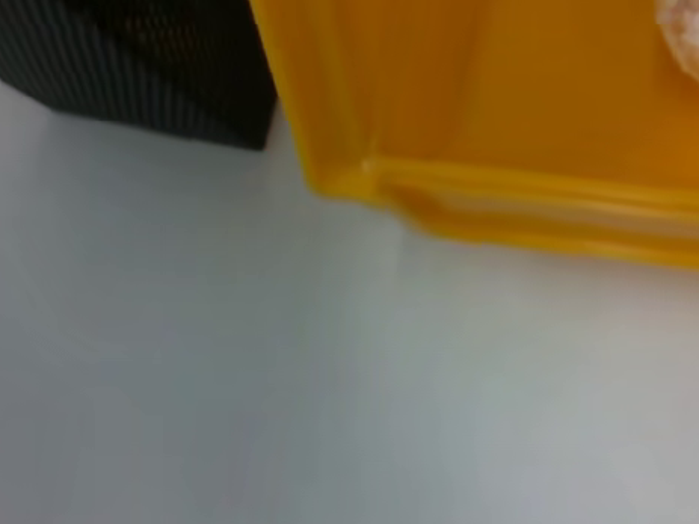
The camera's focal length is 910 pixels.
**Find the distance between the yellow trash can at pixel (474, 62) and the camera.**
approx. 0.235 metres

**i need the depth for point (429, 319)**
approx. 0.233 metres

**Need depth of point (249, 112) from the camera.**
approx. 0.246 metres

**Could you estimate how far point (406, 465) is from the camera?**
approx. 0.228 metres

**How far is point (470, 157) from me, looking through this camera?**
approx. 0.232 metres

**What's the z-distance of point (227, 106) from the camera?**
approx. 0.236 metres

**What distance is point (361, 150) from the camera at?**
approx. 0.179 metres

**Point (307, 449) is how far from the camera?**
approx. 0.237 metres

